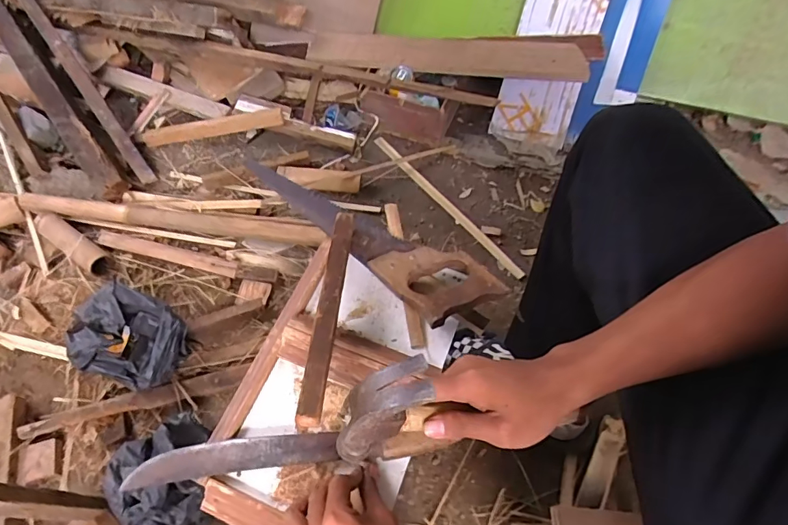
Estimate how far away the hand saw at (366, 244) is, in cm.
60.4
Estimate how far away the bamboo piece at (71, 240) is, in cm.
94.5
